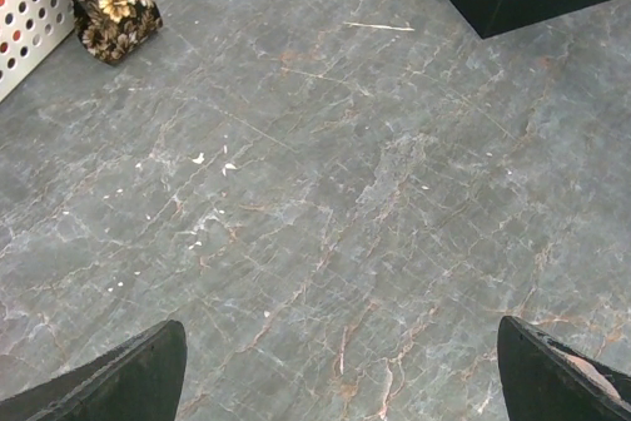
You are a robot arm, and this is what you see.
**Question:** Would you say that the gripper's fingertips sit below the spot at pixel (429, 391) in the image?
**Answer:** Nope

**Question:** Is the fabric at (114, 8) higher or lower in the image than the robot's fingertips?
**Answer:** Higher

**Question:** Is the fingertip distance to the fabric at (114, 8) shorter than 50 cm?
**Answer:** Yep

